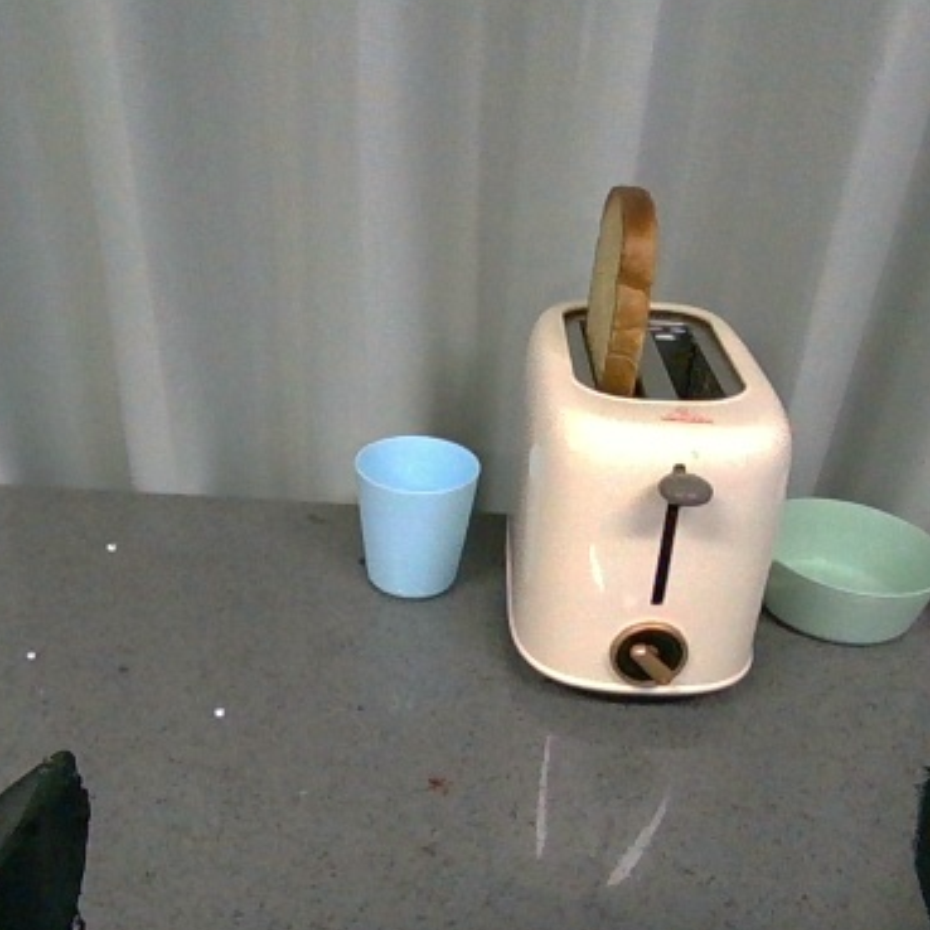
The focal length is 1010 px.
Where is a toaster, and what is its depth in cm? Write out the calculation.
Pixel: (651, 490)
Edge pixels: (521, 485), (776, 514)
Size in pixels = sqrt((776 - 521)^2 + (514 - 485)^2) = 257 px
Real size ≈ 12.9 cm
Distance from the camera = focal length * real size / size in pixels = 1010 * 12.9 / 257 = 50.7 cm
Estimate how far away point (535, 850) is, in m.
0.461
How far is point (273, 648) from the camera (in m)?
0.592
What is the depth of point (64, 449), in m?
0.776
